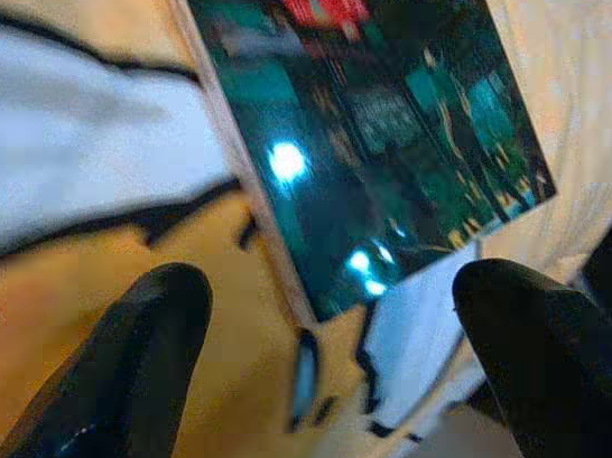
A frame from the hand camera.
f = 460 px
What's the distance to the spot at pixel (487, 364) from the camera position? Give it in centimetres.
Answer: approx. 9.4 cm
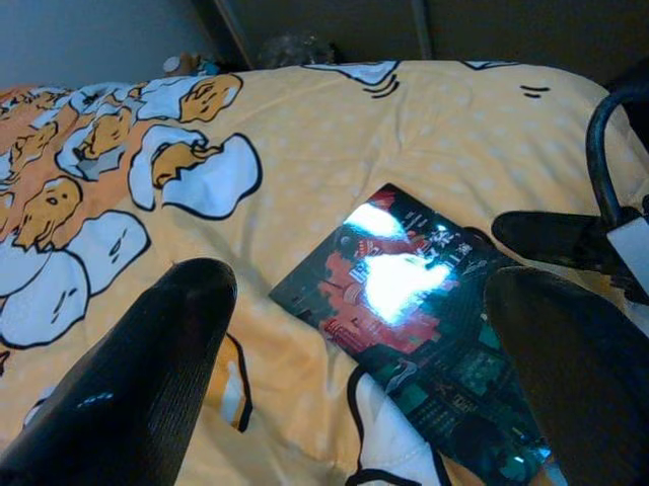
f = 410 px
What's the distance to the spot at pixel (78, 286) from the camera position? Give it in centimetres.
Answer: approx. 43.1 cm
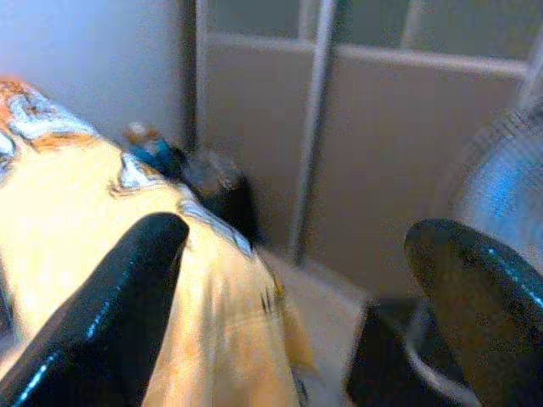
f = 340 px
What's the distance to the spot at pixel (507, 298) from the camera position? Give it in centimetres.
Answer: approx. 6.5 cm
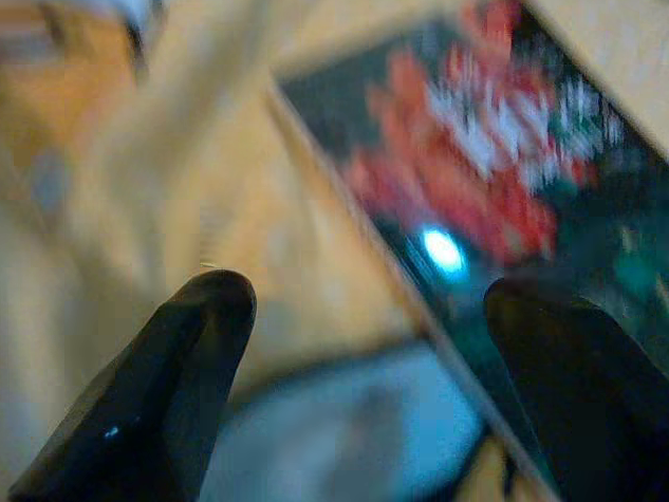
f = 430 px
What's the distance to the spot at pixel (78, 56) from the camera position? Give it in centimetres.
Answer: approx. 15.6 cm
